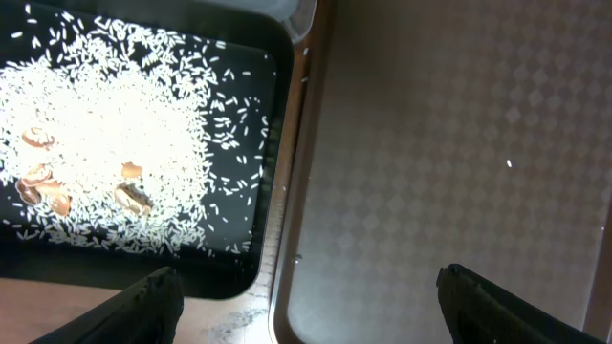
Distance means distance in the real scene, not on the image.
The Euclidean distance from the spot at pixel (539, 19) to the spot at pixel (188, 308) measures 37.0 cm.
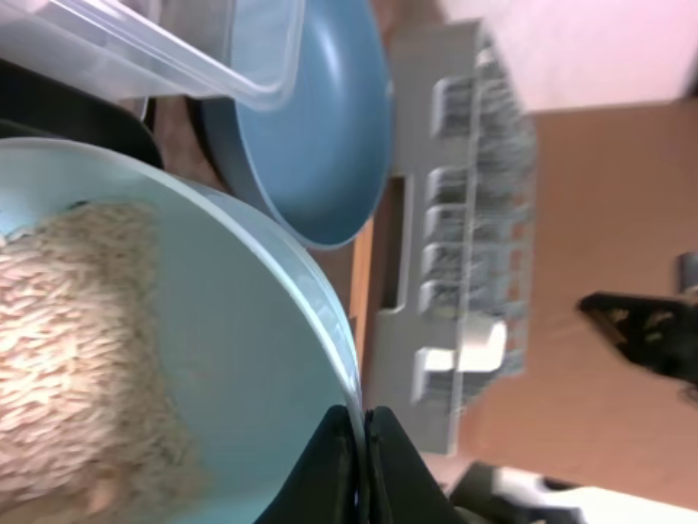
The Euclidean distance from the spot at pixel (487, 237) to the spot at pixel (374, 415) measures 88.0 cm.
